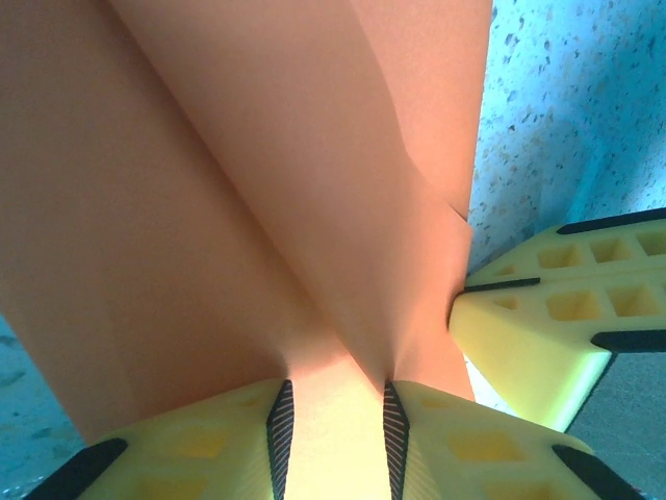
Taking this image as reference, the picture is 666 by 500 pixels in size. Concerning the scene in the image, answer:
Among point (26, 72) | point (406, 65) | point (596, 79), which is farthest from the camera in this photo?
point (596, 79)

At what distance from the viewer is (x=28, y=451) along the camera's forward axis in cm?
6.5

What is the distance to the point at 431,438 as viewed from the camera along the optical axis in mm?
64

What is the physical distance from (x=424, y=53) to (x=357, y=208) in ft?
0.10

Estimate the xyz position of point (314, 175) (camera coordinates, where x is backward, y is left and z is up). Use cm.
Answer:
(-7.2, 0.3, 1.3)

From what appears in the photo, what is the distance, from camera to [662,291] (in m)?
0.09

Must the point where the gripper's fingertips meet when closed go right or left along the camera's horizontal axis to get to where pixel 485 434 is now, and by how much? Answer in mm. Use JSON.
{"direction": "right", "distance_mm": 24}

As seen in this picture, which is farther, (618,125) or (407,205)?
(618,125)

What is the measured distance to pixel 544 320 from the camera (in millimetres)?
94

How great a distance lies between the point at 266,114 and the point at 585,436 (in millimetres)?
101

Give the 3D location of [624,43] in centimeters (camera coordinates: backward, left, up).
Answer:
(-11.7, -8.5, 6.0)

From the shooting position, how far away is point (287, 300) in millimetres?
82

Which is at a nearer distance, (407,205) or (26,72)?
(26,72)

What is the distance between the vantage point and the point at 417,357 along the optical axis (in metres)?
0.11

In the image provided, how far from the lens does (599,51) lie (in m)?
0.11

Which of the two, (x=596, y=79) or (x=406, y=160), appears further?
(x=596, y=79)

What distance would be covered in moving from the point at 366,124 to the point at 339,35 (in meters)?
0.02

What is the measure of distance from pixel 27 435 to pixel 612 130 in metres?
0.17

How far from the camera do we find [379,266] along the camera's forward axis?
0.09m

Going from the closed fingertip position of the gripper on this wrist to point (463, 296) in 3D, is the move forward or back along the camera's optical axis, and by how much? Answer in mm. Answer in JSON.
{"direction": "forward", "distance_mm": 19}

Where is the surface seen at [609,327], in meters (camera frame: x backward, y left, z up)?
(-0.086, -0.059, -0.017)

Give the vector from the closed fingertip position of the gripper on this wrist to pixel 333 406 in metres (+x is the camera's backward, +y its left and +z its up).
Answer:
(-0.010, 0.001, -0.006)

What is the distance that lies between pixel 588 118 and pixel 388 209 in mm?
81

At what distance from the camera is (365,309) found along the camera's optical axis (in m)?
0.09

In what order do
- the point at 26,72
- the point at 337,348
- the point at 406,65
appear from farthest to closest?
the point at 337,348 > the point at 406,65 > the point at 26,72

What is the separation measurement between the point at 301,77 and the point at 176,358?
0.174 feet

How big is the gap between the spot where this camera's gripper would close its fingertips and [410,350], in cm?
2.5
